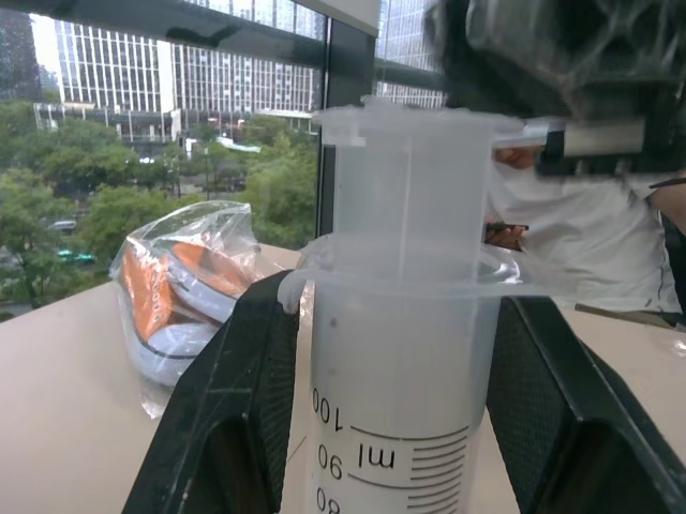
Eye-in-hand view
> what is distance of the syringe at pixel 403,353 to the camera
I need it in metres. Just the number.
0.076
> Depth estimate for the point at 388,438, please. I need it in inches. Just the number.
3.1
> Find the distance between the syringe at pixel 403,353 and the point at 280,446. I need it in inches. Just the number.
1.1
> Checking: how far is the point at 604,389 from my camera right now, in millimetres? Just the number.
61
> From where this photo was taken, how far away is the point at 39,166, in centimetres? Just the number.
97.8
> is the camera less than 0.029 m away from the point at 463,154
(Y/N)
N
